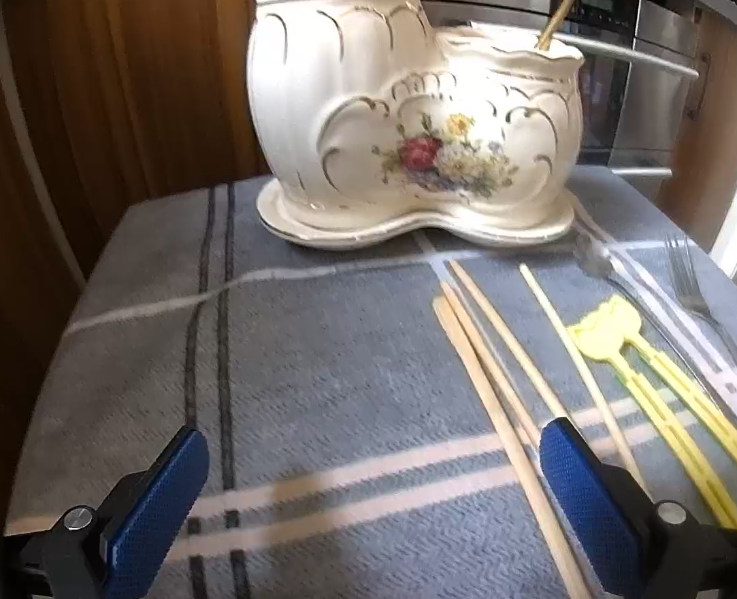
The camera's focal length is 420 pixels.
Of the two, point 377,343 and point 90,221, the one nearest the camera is point 377,343.
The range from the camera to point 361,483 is 14 centimetres.
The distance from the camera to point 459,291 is 21 centimetres.
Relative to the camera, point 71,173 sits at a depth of 40 centimetres.
